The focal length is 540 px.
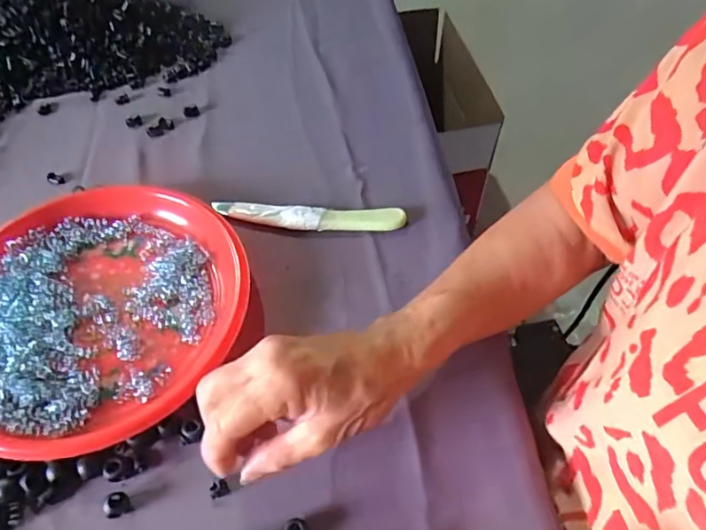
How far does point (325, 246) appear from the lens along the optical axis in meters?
0.449

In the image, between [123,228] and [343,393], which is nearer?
[343,393]

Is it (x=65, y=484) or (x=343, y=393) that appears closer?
(x=343, y=393)

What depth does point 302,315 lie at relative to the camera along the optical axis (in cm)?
42.0

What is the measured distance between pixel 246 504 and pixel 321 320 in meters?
0.146

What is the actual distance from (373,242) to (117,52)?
37.2 cm

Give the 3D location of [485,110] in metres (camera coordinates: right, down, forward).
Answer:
(0.350, -0.409, 1.460)

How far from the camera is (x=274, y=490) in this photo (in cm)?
32.8

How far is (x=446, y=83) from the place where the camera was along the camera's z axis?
1.241m

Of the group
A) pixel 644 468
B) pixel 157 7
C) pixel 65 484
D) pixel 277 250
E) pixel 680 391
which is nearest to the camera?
pixel 680 391

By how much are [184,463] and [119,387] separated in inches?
2.84

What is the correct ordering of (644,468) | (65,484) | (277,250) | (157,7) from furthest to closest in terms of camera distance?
(157,7) → (277,250) → (65,484) → (644,468)

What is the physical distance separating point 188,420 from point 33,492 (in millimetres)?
99

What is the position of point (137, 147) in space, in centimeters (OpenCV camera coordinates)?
(-21.1, -11.5, 52.3)

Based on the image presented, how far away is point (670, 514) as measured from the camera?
0.255 meters

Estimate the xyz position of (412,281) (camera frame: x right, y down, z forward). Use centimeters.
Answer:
(4.7, 1.4, 43.4)

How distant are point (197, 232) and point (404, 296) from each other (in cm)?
17.5

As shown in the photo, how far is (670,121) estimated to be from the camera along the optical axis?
0.271m

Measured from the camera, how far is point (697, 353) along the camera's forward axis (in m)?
0.233

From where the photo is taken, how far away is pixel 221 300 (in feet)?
1.328

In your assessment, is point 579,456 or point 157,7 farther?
point 157,7

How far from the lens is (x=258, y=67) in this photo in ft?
2.052

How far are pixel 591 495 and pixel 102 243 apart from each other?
40.2cm
